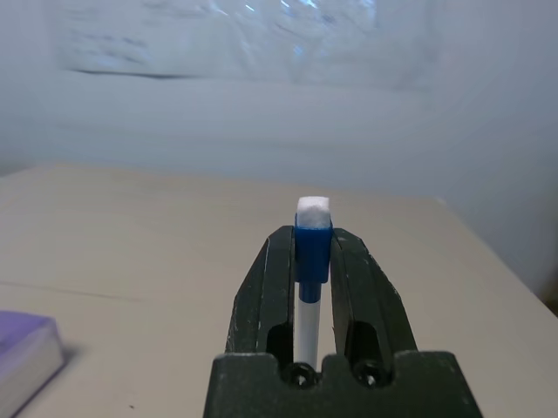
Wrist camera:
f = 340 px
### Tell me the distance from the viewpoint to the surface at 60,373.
341 millimeters

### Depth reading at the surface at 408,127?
1224 millimeters

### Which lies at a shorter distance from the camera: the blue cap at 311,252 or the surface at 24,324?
the blue cap at 311,252

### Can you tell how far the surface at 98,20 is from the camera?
1203 millimeters

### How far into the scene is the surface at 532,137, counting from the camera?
1189 millimeters

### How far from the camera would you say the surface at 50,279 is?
485 millimeters

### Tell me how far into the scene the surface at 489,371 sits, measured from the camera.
382 millimeters

